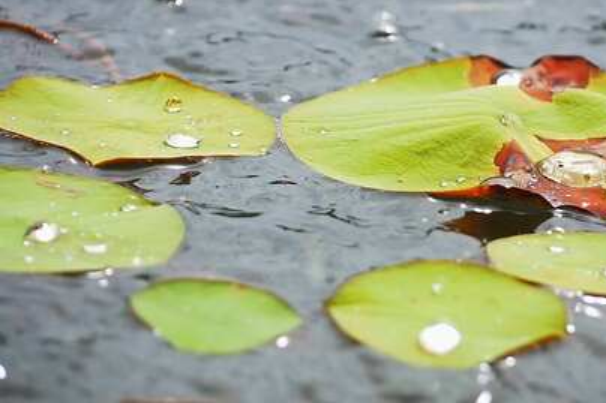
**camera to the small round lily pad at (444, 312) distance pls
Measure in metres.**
around 0.27 m

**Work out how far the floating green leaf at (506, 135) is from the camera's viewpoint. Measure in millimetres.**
around 312 mm

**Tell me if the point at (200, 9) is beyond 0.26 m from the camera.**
yep

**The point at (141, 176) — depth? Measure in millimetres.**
around 303 mm

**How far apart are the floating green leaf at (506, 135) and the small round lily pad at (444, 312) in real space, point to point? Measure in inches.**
around 2 in

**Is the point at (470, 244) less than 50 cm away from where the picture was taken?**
yep

